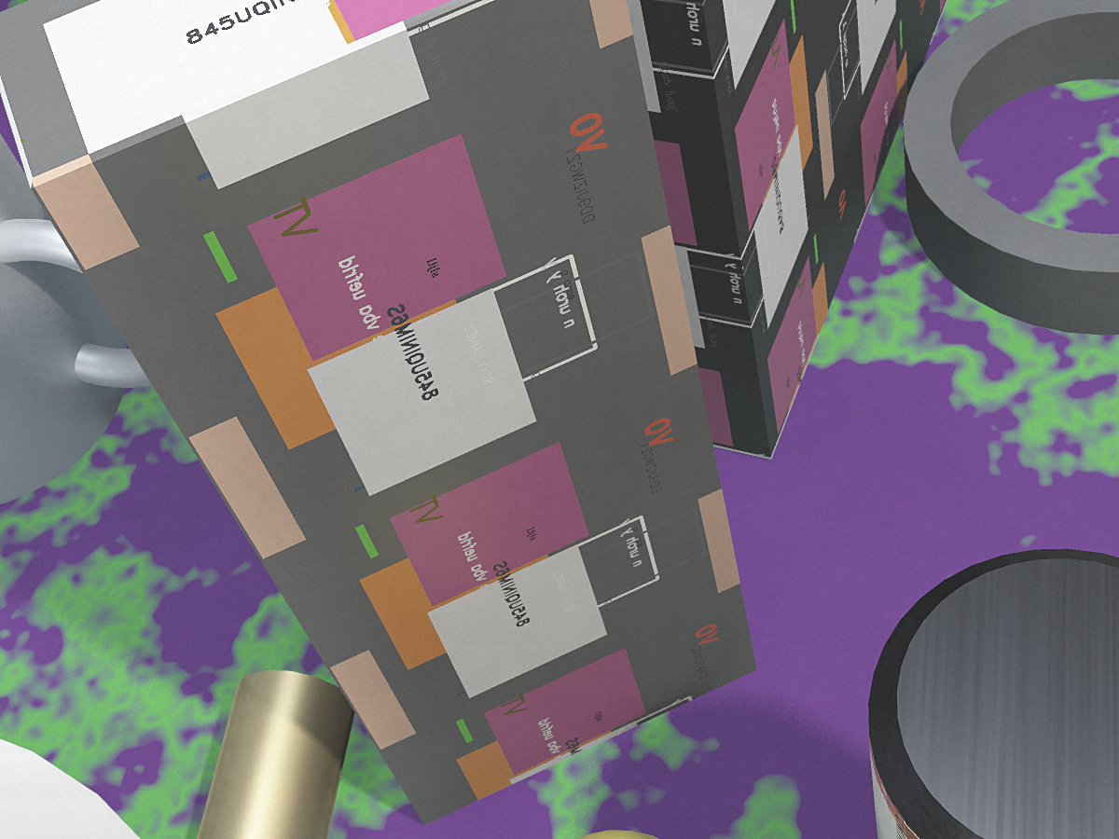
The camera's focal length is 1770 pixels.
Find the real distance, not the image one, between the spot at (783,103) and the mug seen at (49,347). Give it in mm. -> roughly 194 millimetres
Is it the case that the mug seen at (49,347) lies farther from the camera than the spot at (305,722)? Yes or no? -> yes
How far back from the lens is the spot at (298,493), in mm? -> roughly 287 millimetres
